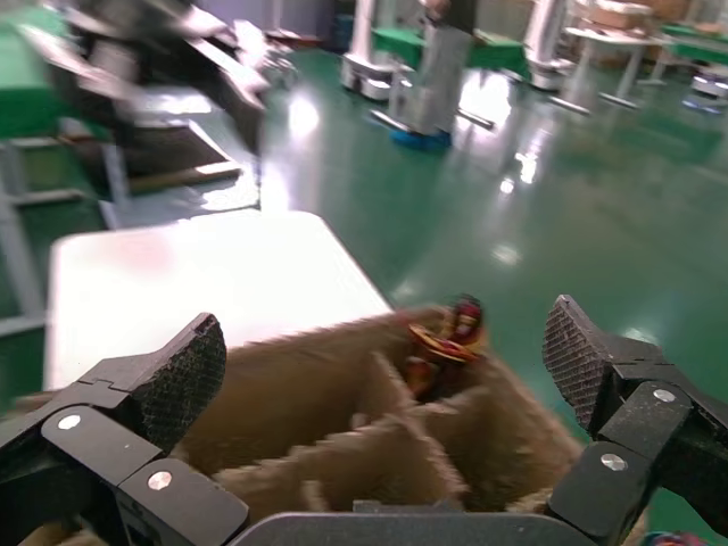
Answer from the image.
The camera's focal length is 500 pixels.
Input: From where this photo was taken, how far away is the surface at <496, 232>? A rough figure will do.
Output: 2.73 m
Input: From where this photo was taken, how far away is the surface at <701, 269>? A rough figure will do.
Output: 2.62 m
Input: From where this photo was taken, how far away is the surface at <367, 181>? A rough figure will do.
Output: 3.13 m
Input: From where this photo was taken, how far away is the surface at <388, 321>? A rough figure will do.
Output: 0.50 m
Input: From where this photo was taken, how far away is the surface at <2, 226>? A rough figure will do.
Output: 1.41 m
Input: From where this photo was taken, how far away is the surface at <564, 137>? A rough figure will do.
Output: 4.29 m
